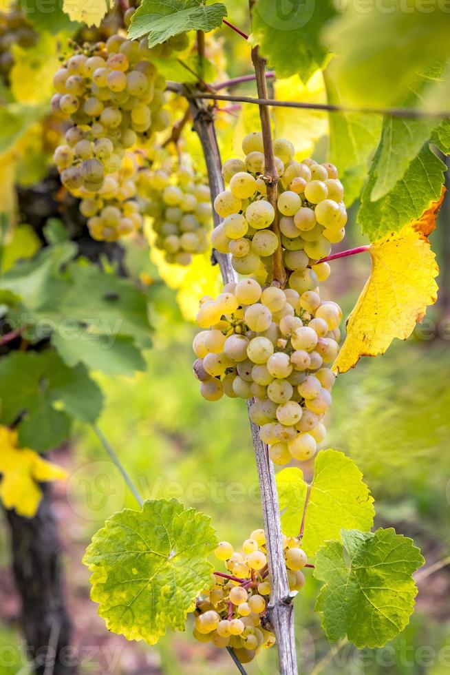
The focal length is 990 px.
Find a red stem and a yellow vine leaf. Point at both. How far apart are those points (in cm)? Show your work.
Red stem: at (345, 253), depth: about 59.7 cm
Yellow vine leaf: at (392, 292), depth: about 61.1 cm
Offset across the image: about 3.8 cm
Depth offset = 61.1 - 59.7 = 1.4 cm
Distance = sqrt(offset across the image^2 + depth offset^2) = sqrt(3.8^2 + 1.4^2) = 4.0 cm
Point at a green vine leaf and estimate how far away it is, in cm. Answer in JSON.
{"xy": [151, 568], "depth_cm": 60.1}
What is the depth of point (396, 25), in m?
0.401
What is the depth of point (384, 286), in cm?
61.1
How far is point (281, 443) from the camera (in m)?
0.559
